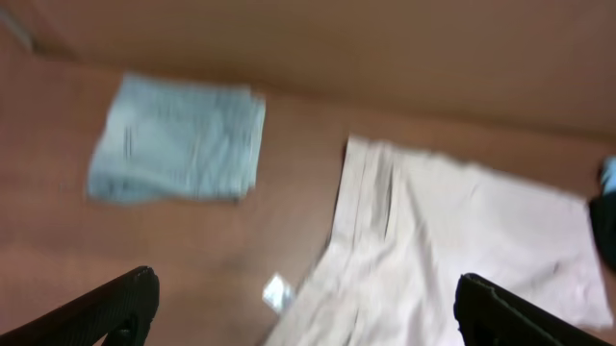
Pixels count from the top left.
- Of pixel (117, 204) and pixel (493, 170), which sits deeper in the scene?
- Pixel (493, 170)
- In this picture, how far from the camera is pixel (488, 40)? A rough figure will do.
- 48 cm
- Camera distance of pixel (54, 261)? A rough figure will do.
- 49 cm
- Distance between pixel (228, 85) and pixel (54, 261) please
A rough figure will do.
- 44 cm
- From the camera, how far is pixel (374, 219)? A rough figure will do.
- 59 cm
